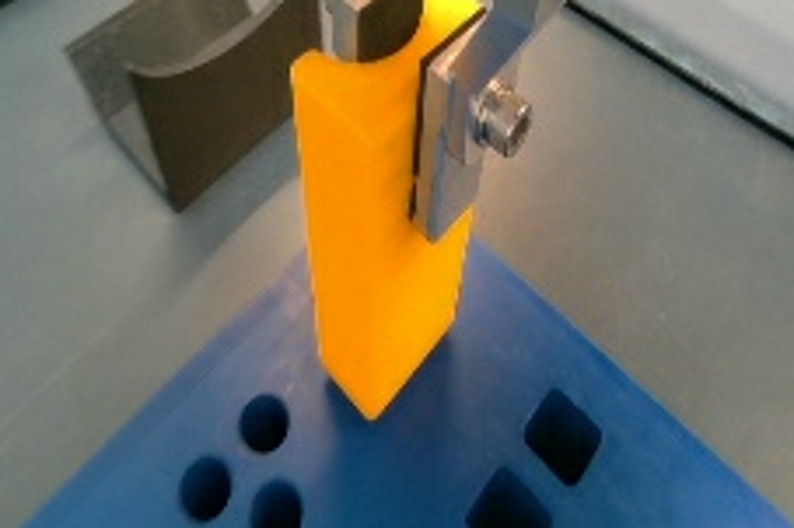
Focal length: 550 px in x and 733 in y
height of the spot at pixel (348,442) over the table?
50 mm
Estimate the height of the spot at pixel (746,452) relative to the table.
0 mm
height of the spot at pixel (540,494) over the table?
50 mm
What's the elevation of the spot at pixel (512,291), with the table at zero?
50 mm
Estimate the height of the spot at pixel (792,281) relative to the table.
0 mm
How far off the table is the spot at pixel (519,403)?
50 mm
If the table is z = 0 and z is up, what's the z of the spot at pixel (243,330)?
50 mm
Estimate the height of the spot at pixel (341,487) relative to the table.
50 mm
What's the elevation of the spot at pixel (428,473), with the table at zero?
50 mm
